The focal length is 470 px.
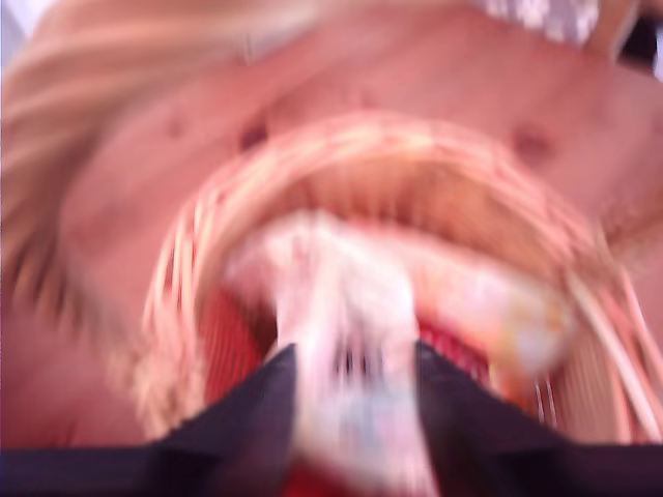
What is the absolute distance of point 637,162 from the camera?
1.205 ft

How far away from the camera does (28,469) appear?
5.5 cm

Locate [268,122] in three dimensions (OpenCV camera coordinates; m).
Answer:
(-0.061, -0.114, 0.406)

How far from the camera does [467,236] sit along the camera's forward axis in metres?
0.227

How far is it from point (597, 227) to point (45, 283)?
0.383m

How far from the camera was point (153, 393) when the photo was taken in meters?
0.155

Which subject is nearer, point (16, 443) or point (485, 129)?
point (16, 443)

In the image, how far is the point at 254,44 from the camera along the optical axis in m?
0.453

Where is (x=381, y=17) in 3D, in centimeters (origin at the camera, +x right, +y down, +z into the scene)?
(4.6, -25.1, 49.9)

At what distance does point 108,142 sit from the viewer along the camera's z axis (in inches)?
15.62

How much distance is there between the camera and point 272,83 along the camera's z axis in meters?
0.438

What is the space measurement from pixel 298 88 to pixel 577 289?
1.078ft

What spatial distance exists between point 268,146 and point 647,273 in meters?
0.291

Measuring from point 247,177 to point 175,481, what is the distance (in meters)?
0.160

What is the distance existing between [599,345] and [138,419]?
235 millimetres

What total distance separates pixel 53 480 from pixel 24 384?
0.909ft

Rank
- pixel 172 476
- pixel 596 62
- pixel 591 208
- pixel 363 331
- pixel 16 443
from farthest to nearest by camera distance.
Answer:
pixel 596 62
pixel 591 208
pixel 16 443
pixel 363 331
pixel 172 476

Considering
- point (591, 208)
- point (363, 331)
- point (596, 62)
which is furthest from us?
point (596, 62)

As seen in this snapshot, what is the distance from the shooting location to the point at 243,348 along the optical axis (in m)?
0.250

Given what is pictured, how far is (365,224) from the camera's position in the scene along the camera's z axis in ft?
0.825

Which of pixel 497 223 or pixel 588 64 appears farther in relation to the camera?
pixel 588 64

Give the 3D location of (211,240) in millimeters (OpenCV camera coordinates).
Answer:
(-53, -6, 197)
